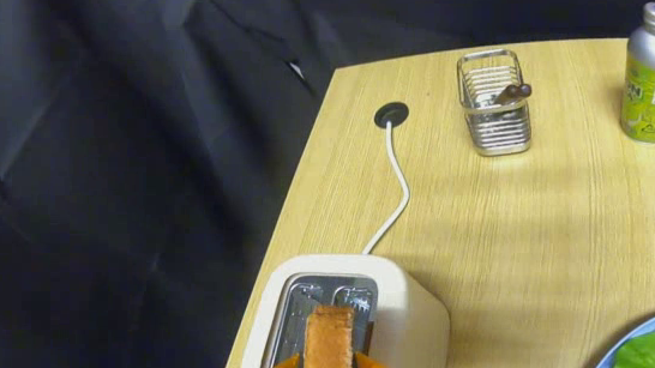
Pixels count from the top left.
Depth check: is pixel (293,330) in front of the white toaster at (392,319) from the camera's point of view? Reply YES or NO. Answer: NO
What distance separates pixel (512,367) from the white toaster at (392,319)? Roughly is fine. Say it as you would aloud. Answer: eighteen centimetres
Is the separation between pixel (16,224) and the camera under 100 centimetres? Reply YES or NO. Answer: YES
What's the distance to pixel (496,173) from the camera position? Roughly is fine. Say it as you would aloud. Answer: forty-five centimetres
I want to know how far pixel (568,231) is from the camera. Roughly is fine. Say it as you would aloud. Answer: thirty-six centimetres
How far into the scene is pixel (355,224), counting from the camera? Roughly is fine. Say it as you would aloud. Answer: fifty-one centimetres
